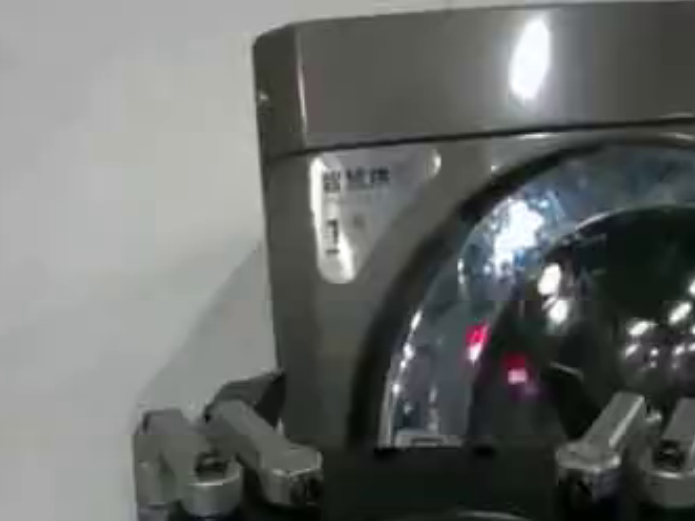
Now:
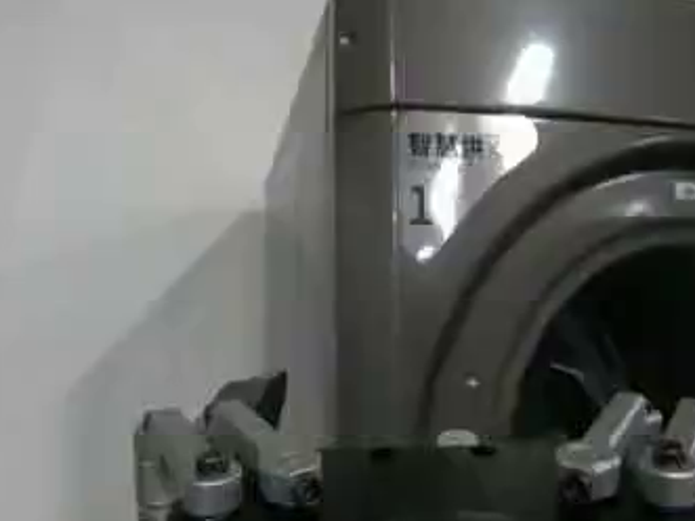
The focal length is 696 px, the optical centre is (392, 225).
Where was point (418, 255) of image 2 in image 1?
[337, 281]
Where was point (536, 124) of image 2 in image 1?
[438, 148]
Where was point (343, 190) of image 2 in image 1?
[272, 230]
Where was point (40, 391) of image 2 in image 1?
[99, 418]
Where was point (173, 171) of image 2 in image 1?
[194, 205]
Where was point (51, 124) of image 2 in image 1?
[82, 178]
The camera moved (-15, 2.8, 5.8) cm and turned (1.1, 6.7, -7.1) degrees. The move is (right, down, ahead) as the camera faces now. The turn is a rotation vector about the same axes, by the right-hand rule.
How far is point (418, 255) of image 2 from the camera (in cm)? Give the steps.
In image 1: (337, 281)
Lens distortion: small
With the camera's turn undone = (337, 281) rotated by (-1.1, -6.7, 7.1) degrees = (246, 283)
Disparity in x = 246 - 418 = -172 px
Pixels from centre = 246 - 392 = -146 px
Depth = (focal length * move right - pixels from centre * move ahead) / disparity = (696 * (-15) - (-146) * 5.8) / (-172) = (-10440 - (-846.8)) / (-172) = -9593.2 / (-172) = 55.8 cm
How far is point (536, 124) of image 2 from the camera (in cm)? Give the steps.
In image 1: (438, 148)
Lens distortion: small
With the camera's turn undone = (438, 148) rotated by (-1.1, -6.7, 7.1) degrees = (365, 163)
Disparity in x = 365 - 536 = -171 px
Pixels from centre = 365 - 392 = -27 px
Depth = (focal length * move right - pixels from centre * move ahead) / disparity = (696 * (-15) - (-27) * 5.8) / (-171) = (-10440 - (-156.6)) / (-171) = -10283.4 / (-171) = 60.1 cm
